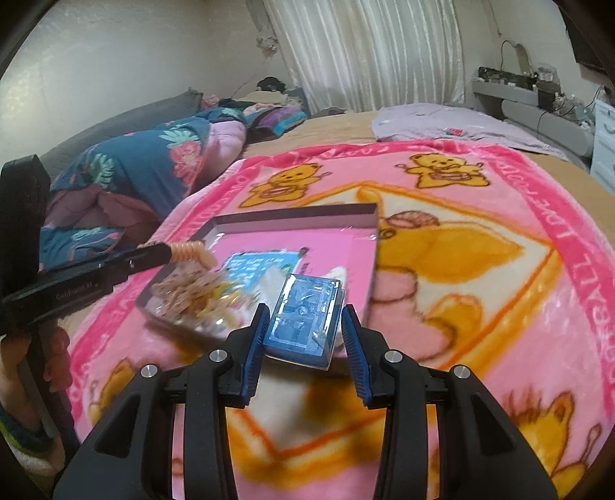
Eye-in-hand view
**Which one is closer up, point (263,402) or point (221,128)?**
point (263,402)

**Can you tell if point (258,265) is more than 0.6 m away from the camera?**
no

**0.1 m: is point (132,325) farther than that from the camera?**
yes

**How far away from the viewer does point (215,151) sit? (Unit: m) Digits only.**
0.721

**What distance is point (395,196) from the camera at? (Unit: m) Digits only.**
0.384

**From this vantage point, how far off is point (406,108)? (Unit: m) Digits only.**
1.199

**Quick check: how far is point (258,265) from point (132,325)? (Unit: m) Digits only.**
0.232

